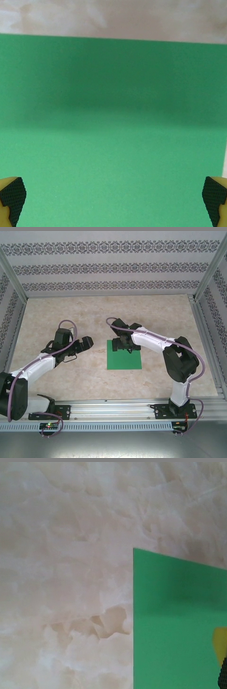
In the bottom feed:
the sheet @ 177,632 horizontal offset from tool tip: Right by 3.4 inches.
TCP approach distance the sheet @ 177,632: 5.9 inches.
